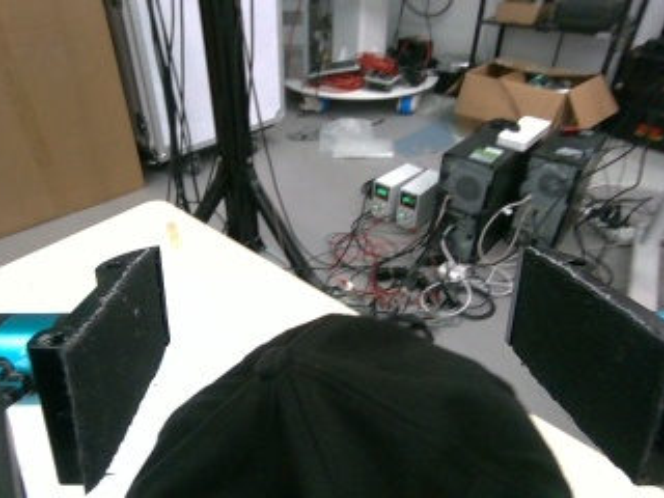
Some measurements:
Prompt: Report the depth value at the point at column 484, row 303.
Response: It's about 1.400 m away.

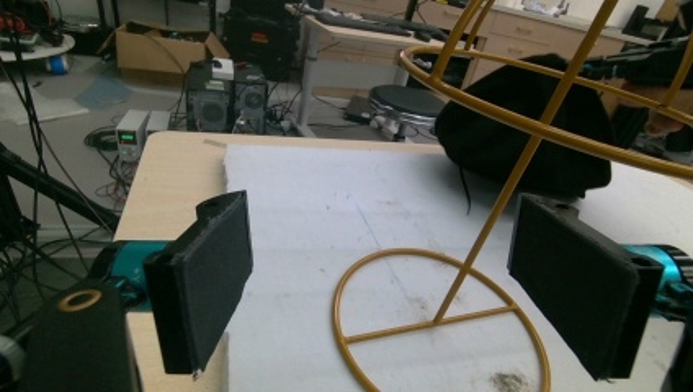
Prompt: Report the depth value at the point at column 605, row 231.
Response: It's about 0.441 m away.

